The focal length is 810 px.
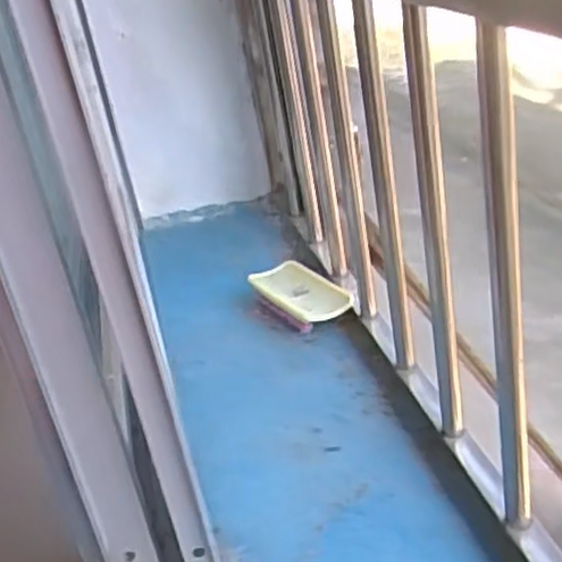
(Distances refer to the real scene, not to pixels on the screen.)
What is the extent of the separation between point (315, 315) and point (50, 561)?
207.8 cm

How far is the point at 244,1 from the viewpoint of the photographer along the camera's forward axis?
1.071m

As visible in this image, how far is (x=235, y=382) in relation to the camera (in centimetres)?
79.4

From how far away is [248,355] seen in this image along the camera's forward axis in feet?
2.732

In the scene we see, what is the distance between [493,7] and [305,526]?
1.272 ft

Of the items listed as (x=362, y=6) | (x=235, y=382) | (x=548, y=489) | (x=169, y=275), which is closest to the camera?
(x=362, y=6)

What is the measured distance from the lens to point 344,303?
853mm

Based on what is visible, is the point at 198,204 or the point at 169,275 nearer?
the point at 169,275

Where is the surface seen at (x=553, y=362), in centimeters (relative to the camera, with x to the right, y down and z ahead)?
(78.8, 23.7, 232.8)

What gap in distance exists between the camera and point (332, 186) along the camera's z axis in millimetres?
1077

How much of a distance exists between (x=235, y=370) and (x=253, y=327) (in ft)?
0.266

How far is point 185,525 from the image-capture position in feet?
1.657

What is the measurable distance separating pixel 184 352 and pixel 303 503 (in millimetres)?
275

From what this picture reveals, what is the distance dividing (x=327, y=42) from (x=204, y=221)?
1.384 feet

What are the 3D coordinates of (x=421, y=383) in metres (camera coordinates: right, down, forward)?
(0.126, 0.091, 0.722)

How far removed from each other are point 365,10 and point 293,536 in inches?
15.12

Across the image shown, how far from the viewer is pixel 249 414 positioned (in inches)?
28.97

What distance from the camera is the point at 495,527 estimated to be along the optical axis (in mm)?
561

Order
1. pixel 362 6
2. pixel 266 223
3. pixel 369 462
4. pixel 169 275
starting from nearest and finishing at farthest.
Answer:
1. pixel 362 6
2. pixel 369 462
3. pixel 169 275
4. pixel 266 223

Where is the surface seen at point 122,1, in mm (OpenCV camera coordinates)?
(-207, -366, 1079)

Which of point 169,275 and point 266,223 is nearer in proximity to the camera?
point 169,275

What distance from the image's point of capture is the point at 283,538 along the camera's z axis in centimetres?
58.8

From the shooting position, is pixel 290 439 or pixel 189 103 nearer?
pixel 290 439
